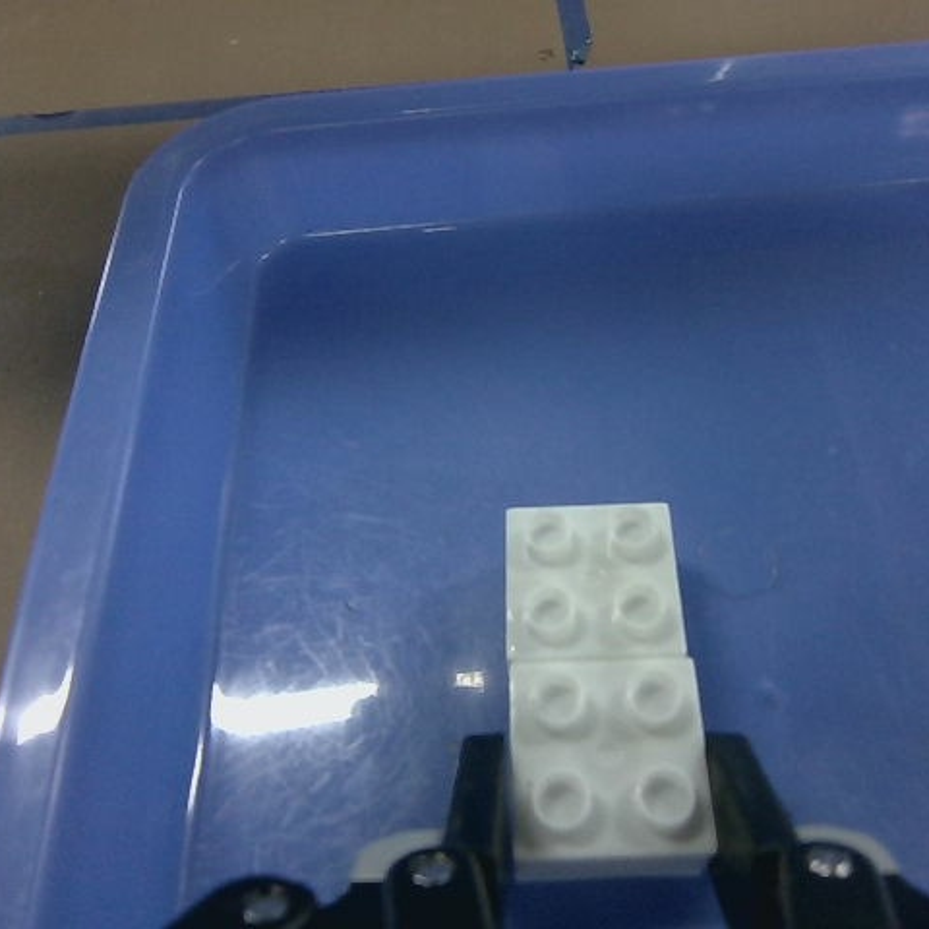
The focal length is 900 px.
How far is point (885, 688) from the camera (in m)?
0.174
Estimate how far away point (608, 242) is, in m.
0.250
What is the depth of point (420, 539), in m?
0.198
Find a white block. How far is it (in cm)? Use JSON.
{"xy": [593, 591], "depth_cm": 16.7}
